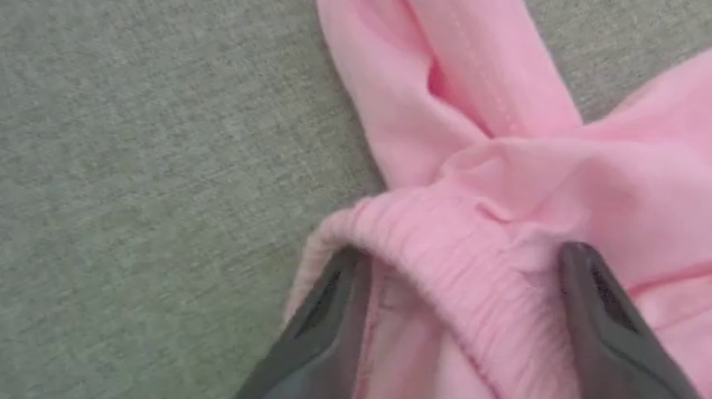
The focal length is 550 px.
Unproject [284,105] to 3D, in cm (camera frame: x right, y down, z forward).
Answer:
(-1.6, -2.2, 13.1)

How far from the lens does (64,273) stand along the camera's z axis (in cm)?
11.9

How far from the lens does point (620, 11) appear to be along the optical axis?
0.467ft

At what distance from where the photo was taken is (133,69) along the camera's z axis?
0.433 feet

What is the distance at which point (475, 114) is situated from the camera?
121 mm

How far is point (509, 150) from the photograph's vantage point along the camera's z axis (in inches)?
4.30

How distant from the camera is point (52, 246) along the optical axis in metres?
0.121

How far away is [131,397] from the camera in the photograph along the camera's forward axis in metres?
0.114

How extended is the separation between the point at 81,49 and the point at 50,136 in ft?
0.069

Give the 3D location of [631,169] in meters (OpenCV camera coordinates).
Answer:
(0.054, -0.006, 0.102)

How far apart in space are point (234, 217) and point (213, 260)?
0.40 inches

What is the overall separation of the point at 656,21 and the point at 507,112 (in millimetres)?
64

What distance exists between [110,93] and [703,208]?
5.10 inches

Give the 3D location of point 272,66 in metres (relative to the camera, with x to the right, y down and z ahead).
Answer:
(-0.019, -0.031, 0.134)

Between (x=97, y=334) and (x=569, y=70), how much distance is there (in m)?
0.123

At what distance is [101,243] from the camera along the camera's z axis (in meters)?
0.121

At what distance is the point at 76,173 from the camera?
0.411ft

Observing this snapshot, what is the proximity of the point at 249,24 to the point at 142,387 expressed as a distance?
0.083 meters
